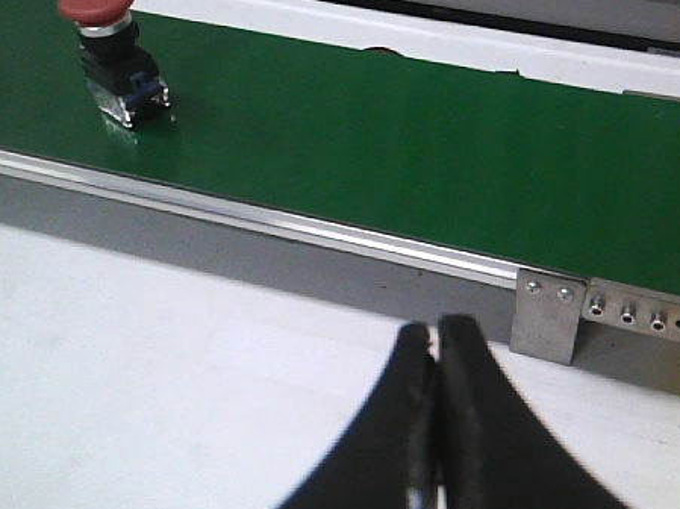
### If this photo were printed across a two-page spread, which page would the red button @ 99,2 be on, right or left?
left

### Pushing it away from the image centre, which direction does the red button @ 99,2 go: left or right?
left

